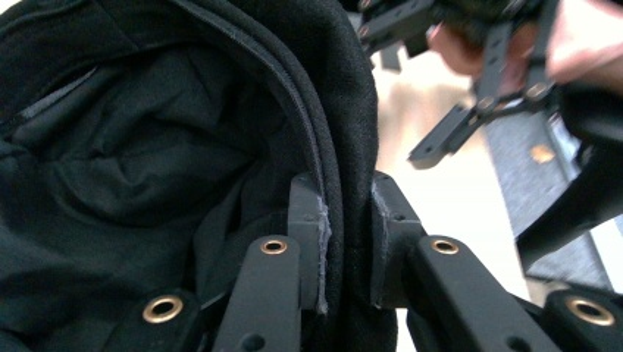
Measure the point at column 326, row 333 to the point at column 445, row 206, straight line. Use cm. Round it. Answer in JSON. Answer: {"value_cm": 19}
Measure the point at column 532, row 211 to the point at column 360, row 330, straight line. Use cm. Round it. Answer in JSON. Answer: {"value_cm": 125}
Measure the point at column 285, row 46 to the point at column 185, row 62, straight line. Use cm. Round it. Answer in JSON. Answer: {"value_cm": 7}
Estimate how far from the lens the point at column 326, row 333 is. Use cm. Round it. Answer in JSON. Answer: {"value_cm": 9}
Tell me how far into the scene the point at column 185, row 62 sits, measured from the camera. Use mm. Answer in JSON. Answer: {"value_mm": 141}
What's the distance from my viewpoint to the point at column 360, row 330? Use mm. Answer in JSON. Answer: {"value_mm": 86}
